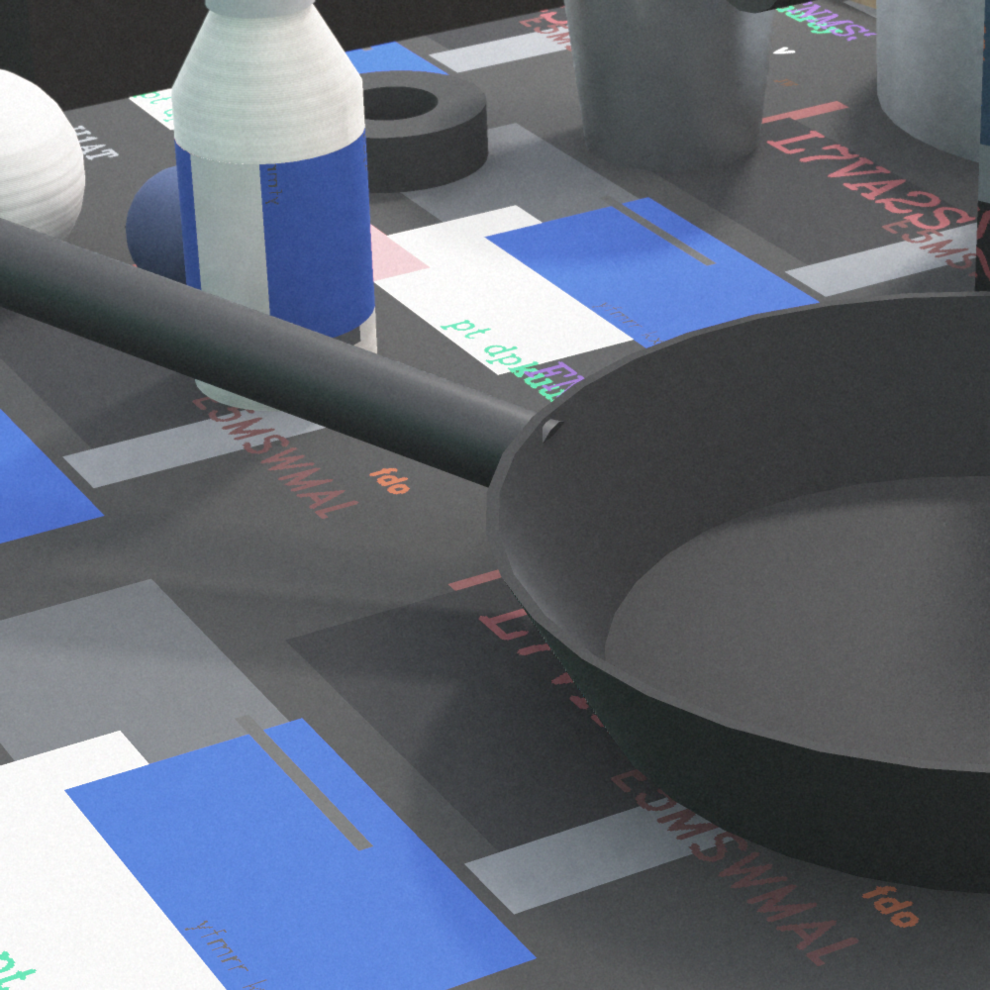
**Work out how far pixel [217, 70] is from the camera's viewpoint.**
0.883m

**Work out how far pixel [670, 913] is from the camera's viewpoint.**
0.693m

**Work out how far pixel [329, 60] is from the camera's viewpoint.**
0.889m

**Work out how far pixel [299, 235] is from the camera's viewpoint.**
0.895m

